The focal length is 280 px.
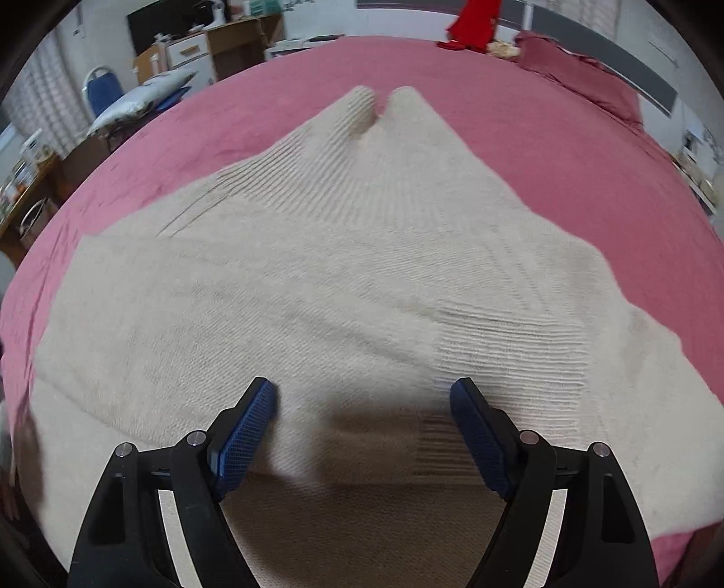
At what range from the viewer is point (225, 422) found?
8.0cm

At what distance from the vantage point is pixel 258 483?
99 mm

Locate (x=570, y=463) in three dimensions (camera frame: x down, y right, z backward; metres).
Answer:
(0.048, 0.064, -0.057)

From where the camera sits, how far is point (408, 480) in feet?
0.328

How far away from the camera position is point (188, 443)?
67 millimetres

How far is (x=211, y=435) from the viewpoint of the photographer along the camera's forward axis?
0.237 feet

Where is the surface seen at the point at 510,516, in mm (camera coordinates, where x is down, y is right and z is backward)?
(47, 33, -42)

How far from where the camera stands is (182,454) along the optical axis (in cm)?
6.1

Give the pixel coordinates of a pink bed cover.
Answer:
(565,149)

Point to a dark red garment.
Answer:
(578, 68)

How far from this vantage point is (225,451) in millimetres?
67

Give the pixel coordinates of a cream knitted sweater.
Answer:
(343, 281)

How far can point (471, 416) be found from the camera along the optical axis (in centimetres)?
9.1
